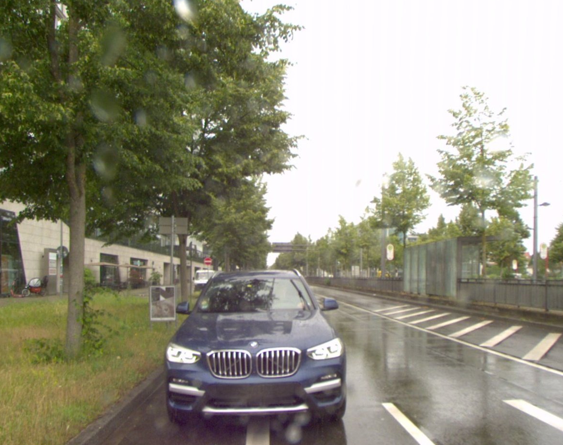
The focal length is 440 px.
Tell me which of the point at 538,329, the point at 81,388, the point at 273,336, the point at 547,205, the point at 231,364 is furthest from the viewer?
the point at 547,205

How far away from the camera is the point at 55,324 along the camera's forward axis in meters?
11.2

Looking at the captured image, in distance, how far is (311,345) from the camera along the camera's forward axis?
4.26 meters

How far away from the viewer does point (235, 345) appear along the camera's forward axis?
4.13 m

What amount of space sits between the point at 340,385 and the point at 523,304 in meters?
12.1

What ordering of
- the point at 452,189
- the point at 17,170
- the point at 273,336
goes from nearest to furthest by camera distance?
1. the point at 273,336
2. the point at 17,170
3. the point at 452,189

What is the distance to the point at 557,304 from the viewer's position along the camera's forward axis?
1216 cm

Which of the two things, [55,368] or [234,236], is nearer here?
[55,368]

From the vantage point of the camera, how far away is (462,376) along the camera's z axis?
697cm

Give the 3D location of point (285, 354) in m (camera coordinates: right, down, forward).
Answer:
(0.03, 1.26, 4.02)

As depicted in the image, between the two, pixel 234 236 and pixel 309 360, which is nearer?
pixel 309 360

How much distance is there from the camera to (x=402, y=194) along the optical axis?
1022 inches

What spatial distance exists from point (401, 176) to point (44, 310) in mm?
20105

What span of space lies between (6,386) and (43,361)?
2.15m

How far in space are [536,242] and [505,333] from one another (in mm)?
24358

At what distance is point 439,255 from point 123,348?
1709 cm

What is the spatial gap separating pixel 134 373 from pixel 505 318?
40.9 ft

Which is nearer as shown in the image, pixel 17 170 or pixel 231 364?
pixel 231 364

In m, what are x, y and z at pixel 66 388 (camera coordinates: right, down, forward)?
(-2.76, 2.11, 5.28)

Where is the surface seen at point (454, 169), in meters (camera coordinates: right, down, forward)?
(6.75, -1.98, 17.95)

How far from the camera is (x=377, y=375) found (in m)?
7.01

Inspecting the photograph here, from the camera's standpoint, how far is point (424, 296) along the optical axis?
22207 millimetres

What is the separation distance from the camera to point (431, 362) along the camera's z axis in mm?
8124
